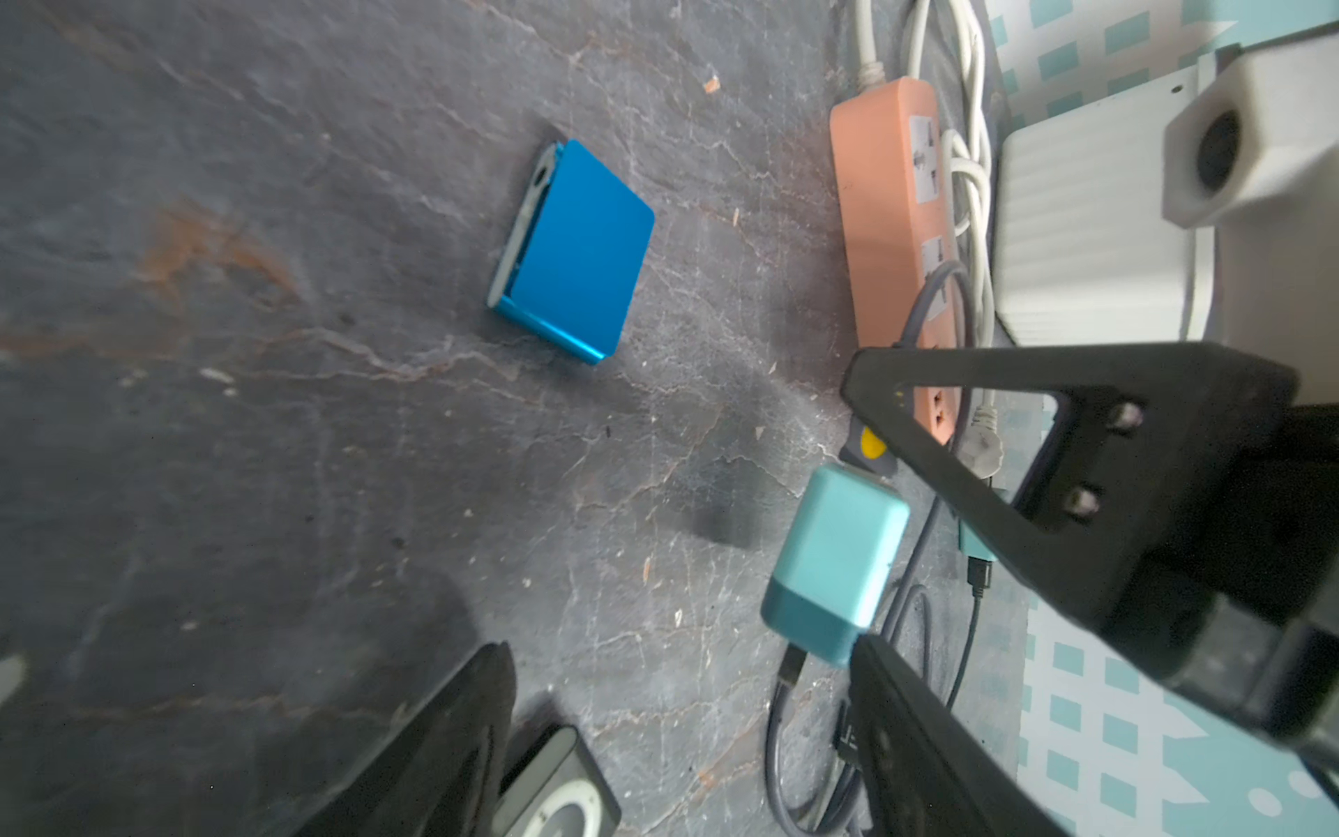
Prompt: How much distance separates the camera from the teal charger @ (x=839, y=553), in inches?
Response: 5.0 in

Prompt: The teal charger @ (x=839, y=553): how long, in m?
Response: 0.048 m

